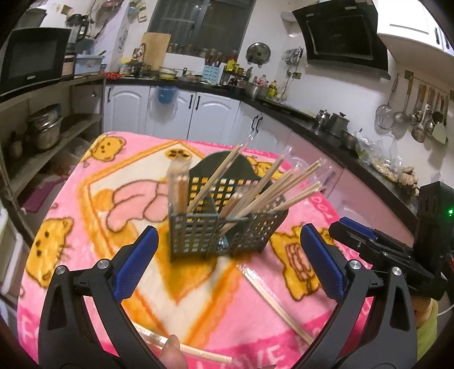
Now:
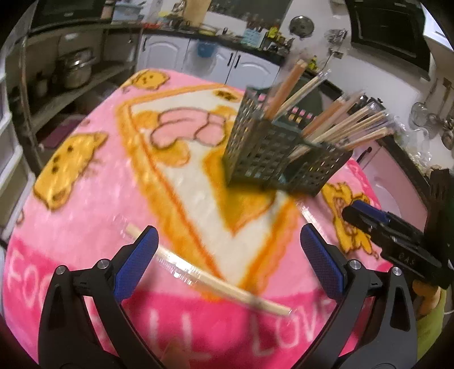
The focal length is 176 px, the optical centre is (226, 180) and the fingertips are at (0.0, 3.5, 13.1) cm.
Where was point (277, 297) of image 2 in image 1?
[219, 349]
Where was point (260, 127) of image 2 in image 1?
[177, 220]
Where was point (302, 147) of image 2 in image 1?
[227, 224]
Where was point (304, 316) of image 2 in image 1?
[248, 362]
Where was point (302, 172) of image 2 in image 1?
[236, 240]
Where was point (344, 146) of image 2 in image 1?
[277, 208]
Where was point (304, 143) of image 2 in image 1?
[226, 221]
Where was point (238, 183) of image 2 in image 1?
[179, 257]
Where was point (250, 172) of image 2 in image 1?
[186, 249]
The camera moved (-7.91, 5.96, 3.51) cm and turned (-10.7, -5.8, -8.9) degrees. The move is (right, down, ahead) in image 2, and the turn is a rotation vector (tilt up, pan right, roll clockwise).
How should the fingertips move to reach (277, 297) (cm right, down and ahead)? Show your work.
Match in image 1: (219, 349)
Lens distortion: too large to triangulate
Depth ~ 15.3 cm
Right of the camera ~ 5.5 cm
Down from the camera ~ 12.6 cm
From the fingertips = (right, down, depth) - fingertips = (5.5, 12.6, 15.3) - (0.0, 3.5, 13.1) = (5.5, 9.1, 2.2) cm
Between the fingers? no
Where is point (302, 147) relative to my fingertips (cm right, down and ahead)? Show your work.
Match in image 1: (227, 224)
Lens distortion: too large to triangulate
Depth ~ 21.6 cm
Right of the camera ~ 10.1 cm
Down from the camera ~ -4.5 cm
From the fingertips = (right, down, depth) - fingertips = (10.1, -4.5, 21.6) - (0.0, 3.5, 13.1) = (10.1, -8.0, 8.5) cm
Between the fingers? no
